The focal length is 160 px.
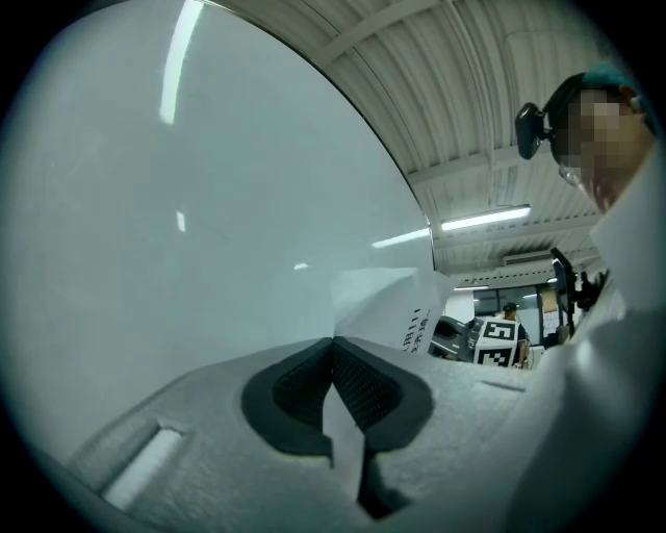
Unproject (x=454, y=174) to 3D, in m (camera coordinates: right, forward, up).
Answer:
(1.194, 1.195, 0.898)

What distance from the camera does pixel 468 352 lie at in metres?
0.18

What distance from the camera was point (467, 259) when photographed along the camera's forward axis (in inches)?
108.61

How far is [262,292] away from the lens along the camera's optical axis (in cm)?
9.8

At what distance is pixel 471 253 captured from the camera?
2522 mm

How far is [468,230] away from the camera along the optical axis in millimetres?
2066

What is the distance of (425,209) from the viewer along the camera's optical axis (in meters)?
1.91

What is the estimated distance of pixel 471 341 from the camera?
0.633ft

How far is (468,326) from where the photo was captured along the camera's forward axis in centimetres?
22.2

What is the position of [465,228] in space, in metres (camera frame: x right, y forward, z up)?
(2.114, 2.040, 0.586)

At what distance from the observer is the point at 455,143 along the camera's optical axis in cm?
99.9
